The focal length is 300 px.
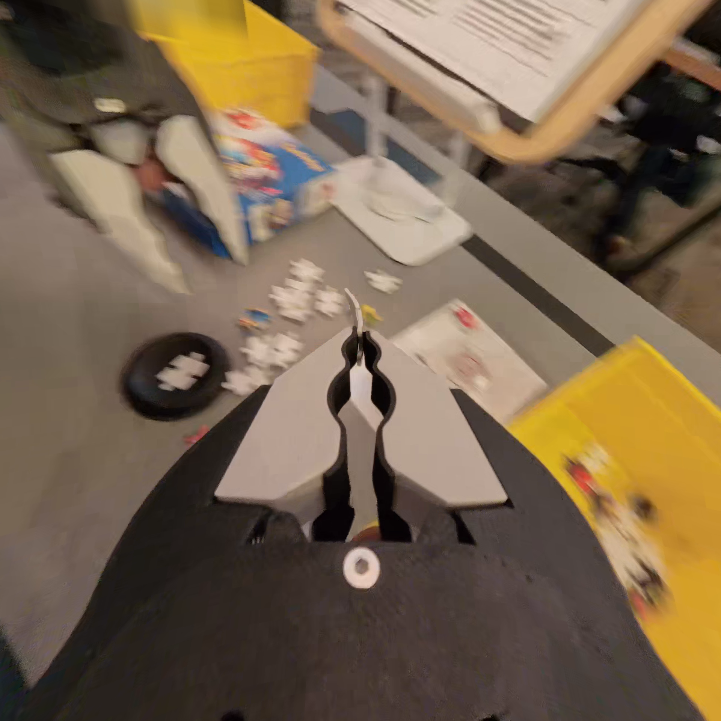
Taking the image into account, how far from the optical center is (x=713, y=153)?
4.928ft

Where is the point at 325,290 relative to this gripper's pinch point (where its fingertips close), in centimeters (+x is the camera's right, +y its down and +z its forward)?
(-4.4, -7.1, 21.6)

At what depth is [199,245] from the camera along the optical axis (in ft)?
1.20

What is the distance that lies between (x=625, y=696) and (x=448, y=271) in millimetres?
431

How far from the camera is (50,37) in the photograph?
5.71 inches

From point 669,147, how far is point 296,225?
2111 mm

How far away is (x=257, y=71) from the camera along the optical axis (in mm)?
419

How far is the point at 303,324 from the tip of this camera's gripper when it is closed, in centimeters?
19.9

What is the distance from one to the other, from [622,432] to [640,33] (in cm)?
34.9

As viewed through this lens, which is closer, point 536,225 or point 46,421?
point 46,421

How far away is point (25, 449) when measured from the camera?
0.23 metres

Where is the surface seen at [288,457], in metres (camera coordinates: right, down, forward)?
(-0.017, 0.023, 0.072)

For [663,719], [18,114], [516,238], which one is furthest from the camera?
[516,238]

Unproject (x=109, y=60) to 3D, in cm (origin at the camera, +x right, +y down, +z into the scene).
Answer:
(-13.1, -15.7, 15.9)

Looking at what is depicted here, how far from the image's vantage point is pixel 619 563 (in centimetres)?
27.0

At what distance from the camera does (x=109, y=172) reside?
174 mm

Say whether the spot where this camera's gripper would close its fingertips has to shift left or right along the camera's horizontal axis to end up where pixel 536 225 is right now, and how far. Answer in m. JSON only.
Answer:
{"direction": "right", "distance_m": 0.306}

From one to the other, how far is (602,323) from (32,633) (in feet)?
2.11

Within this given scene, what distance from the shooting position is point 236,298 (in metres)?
0.34

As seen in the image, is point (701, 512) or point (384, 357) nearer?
point (384, 357)

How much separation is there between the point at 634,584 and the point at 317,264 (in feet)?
1.47

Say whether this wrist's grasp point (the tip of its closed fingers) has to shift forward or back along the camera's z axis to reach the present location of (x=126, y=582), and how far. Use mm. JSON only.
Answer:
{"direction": "back", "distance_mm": 102}

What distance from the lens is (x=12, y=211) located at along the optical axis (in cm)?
33.5

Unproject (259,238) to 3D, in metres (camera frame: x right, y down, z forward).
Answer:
(-0.127, -0.154, 0.380)

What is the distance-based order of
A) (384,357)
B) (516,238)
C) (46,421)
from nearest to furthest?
(384,357), (46,421), (516,238)

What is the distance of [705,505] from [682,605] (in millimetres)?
89

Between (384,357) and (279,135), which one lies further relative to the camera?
(279,135)
